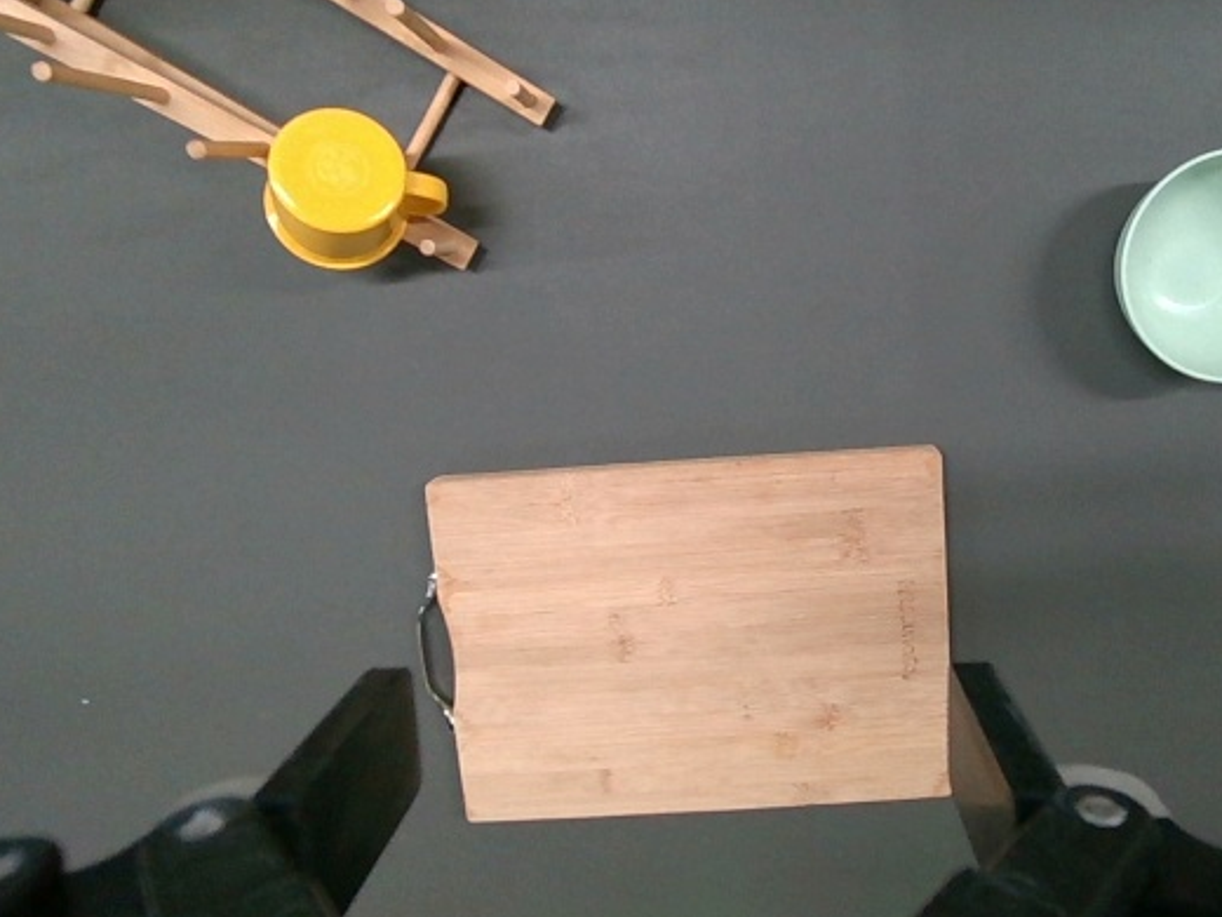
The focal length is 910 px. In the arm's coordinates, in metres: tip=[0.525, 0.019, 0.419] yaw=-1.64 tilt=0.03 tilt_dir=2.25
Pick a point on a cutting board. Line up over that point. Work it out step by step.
Cutting board: pixel (689, 628)
Where the gripper would land: (742, 404)
Error right in the picture ≈ -0.036 m
Error up in the picture ≈ -0.146 m
Picture right, in the arm's axes = (cos(yaw), sin(yaw)) = (cos(-1.64), sin(-1.64)) = (-0.069, -0.998)
Picture up, in the arm's axes = (-sin(yaw), cos(yaw)) = (0.998, -0.069)
Move = error right × picture right + error up × picture up = -0.036 × (-0.069, -0.998) + (-0.146) × (0.998, -0.069) = (-0.143, 0.046) m
New position = tip + move = (0.525, 0.019) + (-0.143, 0.046) = (0.382, 0.065) m
Distance to move = √((-0.143)² + 0.046²) = 0.150 m
Already lined up (within 0.02 m)? 0.150 ≥ 0.02, so no
